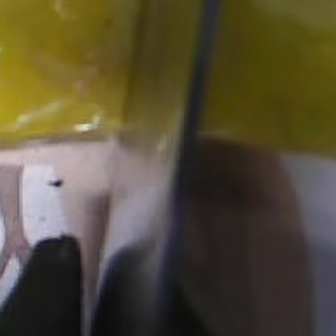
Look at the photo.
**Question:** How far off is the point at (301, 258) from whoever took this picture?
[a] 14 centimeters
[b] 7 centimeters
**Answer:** a

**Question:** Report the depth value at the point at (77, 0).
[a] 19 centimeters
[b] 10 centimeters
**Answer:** b

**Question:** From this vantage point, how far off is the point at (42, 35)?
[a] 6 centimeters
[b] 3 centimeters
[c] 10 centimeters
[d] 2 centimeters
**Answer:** c

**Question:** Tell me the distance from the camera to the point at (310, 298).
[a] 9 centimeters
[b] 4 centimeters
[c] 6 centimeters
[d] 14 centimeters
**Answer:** d

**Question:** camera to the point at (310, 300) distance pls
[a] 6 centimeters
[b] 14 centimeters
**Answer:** b

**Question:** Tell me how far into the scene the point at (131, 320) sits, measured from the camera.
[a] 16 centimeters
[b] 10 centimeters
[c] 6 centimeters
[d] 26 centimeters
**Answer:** b

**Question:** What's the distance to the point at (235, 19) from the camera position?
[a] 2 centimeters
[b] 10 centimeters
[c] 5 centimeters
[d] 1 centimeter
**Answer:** b

